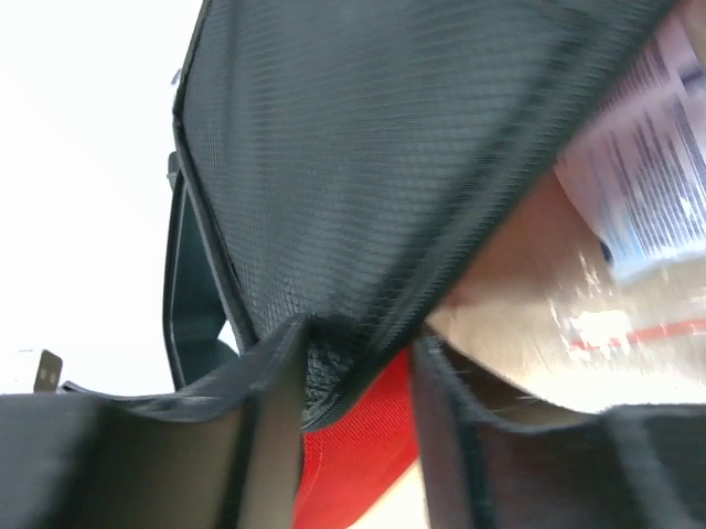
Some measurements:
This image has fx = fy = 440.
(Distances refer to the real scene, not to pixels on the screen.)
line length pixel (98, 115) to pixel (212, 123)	61.6 cm
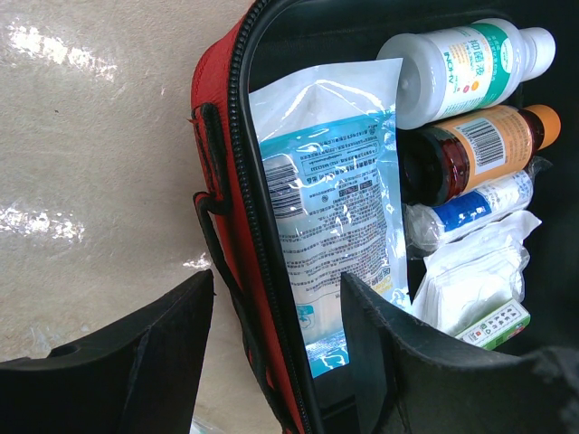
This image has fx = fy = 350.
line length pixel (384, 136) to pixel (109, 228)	14.7 cm
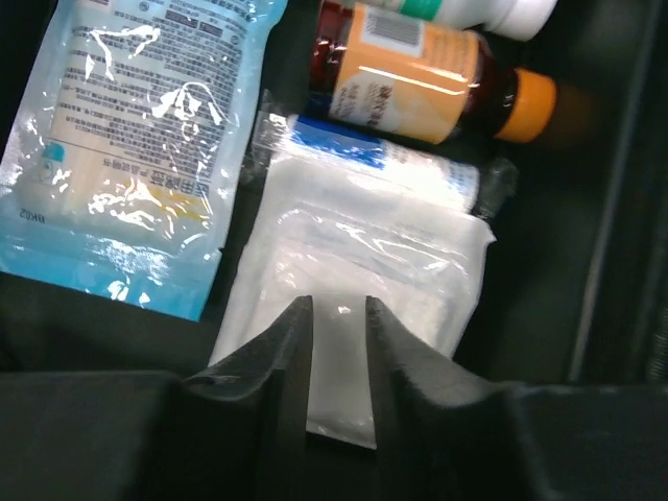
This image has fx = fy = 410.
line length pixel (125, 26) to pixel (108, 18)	0.7 cm
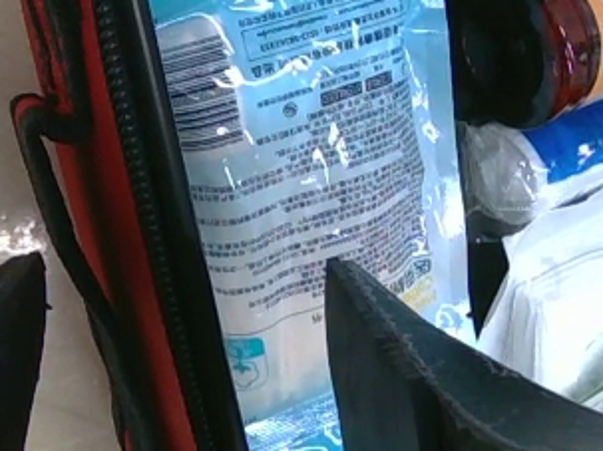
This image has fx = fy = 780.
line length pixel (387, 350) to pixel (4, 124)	12.2 cm
